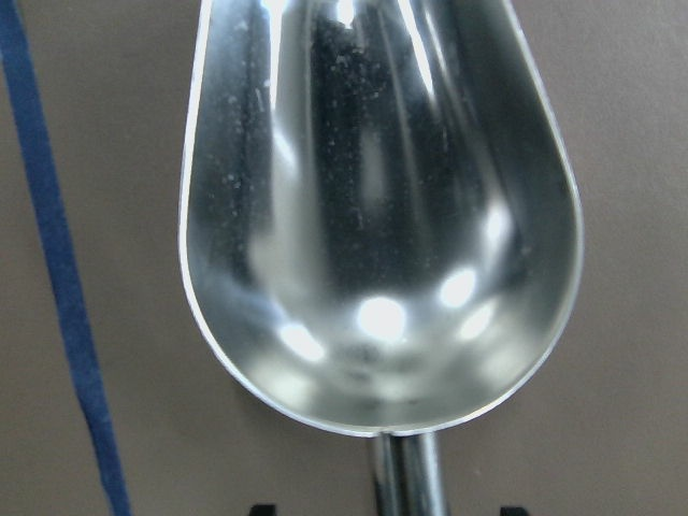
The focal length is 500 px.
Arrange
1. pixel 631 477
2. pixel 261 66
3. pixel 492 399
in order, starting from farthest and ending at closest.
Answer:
pixel 631 477 > pixel 261 66 > pixel 492 399

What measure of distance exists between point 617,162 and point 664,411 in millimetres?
86

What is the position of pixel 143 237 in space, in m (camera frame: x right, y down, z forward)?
(-0.065, -0.006, 0.161)

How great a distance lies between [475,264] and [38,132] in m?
0.145

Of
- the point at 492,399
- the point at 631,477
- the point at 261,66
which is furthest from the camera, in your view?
the point at 631,477

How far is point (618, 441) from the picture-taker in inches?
6.65

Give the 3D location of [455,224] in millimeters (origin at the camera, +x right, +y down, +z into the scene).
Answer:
(35, -10, 156)

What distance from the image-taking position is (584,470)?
16.9cm

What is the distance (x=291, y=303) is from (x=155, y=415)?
0.211 ft

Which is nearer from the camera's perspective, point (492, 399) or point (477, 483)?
point (492, 399)

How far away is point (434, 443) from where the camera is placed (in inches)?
6.55

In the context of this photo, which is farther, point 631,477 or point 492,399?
point 631,477

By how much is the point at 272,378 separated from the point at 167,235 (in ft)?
0.221

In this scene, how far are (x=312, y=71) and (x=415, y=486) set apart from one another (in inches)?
5.40

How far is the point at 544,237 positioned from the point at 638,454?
8.6 cm

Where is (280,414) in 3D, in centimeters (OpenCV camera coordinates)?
(-2.2, 5.3, 16.5)

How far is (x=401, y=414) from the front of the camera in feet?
0.416

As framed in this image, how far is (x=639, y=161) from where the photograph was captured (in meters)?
0.163

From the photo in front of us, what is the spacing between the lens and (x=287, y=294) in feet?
0.479

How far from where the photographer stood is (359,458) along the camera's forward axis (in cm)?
16.7

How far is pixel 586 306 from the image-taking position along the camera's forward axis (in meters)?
0.166

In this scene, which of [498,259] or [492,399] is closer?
[492,399]

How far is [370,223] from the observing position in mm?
153
